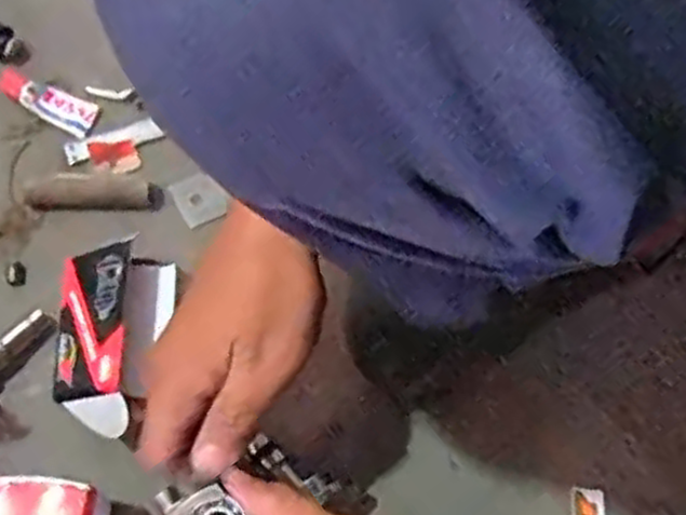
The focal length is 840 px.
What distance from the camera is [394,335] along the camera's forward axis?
0.528 m

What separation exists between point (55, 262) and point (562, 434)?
0.349 meters

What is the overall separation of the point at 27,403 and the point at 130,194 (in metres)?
0.162

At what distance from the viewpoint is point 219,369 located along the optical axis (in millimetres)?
380

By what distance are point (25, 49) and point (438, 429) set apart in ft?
1.342

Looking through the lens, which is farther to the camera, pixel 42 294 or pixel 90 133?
pixel 90 133

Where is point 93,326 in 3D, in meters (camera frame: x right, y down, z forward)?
(-0.142, 0.039, 0.465)

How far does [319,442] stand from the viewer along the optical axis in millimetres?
516

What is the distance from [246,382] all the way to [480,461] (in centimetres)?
22.4

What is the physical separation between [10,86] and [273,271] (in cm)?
31.7

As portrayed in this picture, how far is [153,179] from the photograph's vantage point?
1.938 ft

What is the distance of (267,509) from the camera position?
0.356m

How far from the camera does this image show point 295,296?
1.252 ft

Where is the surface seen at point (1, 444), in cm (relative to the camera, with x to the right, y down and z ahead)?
(-21.1, 11.5, 49.0)

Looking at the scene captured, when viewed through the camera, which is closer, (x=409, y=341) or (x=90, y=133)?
(x=409, y=341)

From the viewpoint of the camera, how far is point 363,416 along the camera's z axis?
0.526 m

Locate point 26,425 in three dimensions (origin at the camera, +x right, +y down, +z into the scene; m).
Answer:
(-0.199, 0.106, 0.501)

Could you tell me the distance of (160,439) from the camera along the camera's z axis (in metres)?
0.388

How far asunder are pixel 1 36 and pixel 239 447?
0.392 metres

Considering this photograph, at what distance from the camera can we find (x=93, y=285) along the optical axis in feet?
1.553
